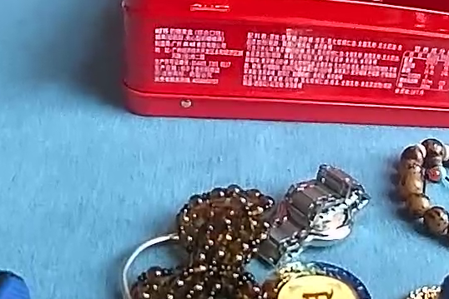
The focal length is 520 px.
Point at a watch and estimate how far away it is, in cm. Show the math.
Pixel: (318, 211)
Endpoints: (280, 200), (337, 240)
Size in the image = sqrt((337 - 280)**2 + (240 - 200)**2) = 70 px
Physical size ~ 2.7 cm
Depth = focal length * physical size / size in the image = 520 * 2.7 / 70 = 20.1 cm
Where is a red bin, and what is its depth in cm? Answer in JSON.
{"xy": [249, 19], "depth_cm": 23.3}
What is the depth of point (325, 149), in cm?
24.7
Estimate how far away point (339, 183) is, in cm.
19.8
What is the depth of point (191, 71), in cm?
24.6
